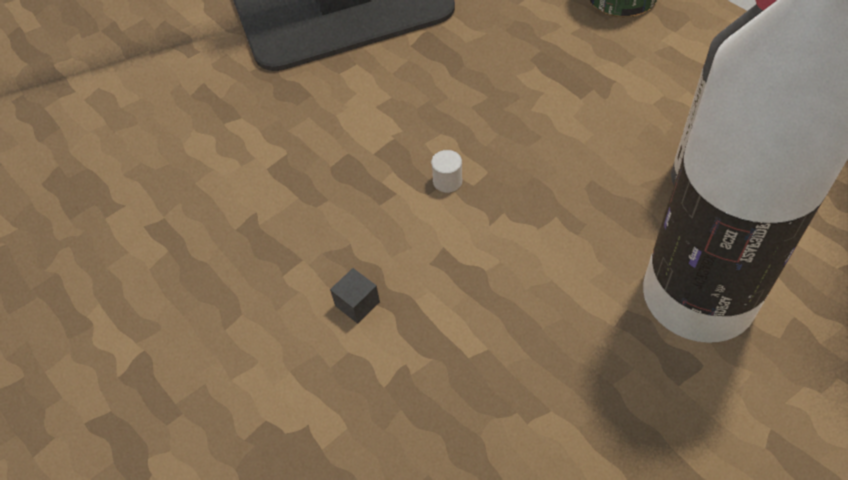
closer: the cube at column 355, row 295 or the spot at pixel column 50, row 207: cube at column 355, row 295
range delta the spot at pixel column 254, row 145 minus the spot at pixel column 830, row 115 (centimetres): 34.0
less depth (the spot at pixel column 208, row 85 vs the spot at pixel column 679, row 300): spot at pixel column 679, row 300
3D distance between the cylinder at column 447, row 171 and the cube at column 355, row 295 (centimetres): 14.1
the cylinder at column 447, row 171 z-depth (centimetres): 67.1
